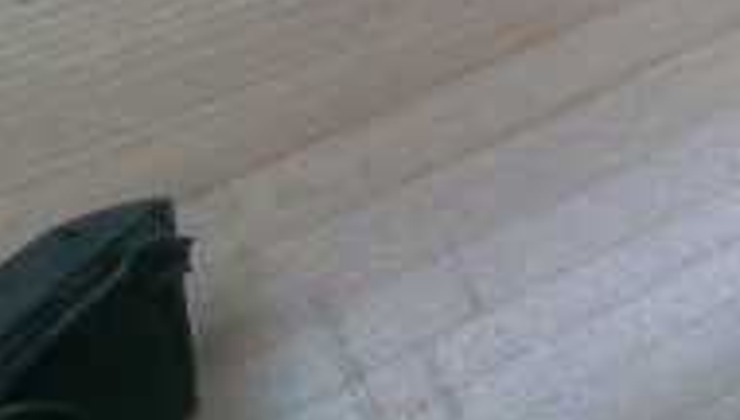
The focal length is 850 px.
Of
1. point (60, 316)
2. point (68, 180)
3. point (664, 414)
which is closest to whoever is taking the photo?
point (60, 316)

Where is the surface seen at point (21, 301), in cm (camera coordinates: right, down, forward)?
(-2.7, 0.7, 7.1)

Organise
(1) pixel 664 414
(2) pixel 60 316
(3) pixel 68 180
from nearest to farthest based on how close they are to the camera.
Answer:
(2) pixel 60 316 < (1) pixel 664 414 < (3) pixel 68 180

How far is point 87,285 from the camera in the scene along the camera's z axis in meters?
0.076

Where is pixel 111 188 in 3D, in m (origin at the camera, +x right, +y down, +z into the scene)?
(-0.033, -0.003, 0.116)

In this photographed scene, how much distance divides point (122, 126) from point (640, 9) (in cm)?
7.3

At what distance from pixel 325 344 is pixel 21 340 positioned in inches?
1.58

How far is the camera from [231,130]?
0.117 meters

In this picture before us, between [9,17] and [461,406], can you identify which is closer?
[461,406]

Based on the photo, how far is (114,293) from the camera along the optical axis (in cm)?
7.7

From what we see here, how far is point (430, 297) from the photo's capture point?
10.3 centimetres

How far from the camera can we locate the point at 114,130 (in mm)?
120

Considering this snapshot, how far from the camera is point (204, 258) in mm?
110

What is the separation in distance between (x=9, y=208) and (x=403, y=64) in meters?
0.054

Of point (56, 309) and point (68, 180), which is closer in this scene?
point (56, 309)

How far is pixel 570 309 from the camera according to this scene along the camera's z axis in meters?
0.099

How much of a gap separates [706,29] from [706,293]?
39 mm

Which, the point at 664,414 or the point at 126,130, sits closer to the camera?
the point at 664,414

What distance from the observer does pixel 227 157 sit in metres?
0.115

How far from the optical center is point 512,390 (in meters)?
0.097

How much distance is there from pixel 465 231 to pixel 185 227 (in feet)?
0.116

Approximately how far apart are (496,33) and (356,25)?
2.0 cm

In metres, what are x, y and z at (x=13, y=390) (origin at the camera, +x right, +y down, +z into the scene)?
(-0.025, 0.013, 0.066)
